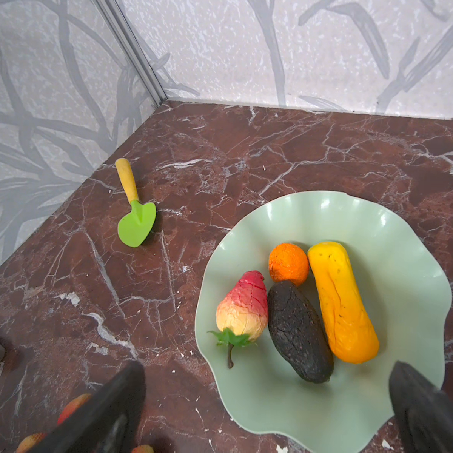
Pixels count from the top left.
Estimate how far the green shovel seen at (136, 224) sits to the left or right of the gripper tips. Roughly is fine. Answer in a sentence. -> It's 216 mm left.
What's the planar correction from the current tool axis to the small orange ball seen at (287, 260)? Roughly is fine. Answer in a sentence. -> The alignment correction needed for the small orange ball seen at (287, 260) in gripper coordinates is 28 mm right and 68 mm down.
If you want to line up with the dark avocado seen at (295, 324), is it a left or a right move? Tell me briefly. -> Going by the photo, right.
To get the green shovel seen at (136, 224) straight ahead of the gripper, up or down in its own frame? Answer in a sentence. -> In the tool frame, pointing straight at the green shovel seen at (136, 224) requires the gripper to move down.
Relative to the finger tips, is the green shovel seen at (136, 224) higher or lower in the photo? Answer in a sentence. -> In the photo, the green shovel seen at (136, 224) appears higher than the finger tips.
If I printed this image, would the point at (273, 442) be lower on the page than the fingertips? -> Yes.
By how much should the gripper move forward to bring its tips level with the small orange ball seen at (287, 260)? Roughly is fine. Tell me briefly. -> About 173 mm along the axis.
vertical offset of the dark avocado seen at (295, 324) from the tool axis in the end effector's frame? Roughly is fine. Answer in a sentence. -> The gripper's vertical error to the dark avocado seen at (295, 324), expressed in its own frame, is 95 mm down.
